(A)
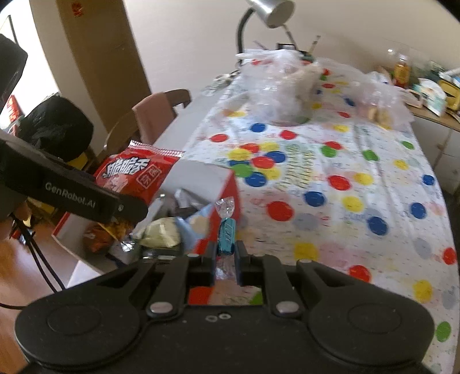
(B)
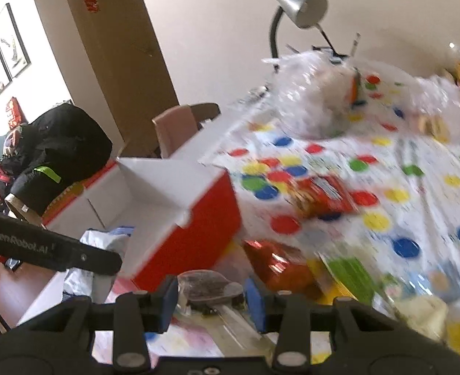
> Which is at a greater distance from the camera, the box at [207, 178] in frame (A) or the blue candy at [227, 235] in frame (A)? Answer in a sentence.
The box is further away.
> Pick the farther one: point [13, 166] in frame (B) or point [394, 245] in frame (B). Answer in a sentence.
Point [13, 166] in frame (B) is further.
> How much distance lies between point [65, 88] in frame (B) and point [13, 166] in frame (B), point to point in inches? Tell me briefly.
Just about 28in.
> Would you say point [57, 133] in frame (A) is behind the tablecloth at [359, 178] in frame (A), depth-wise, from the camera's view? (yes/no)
yes
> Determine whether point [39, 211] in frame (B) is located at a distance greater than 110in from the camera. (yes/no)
no
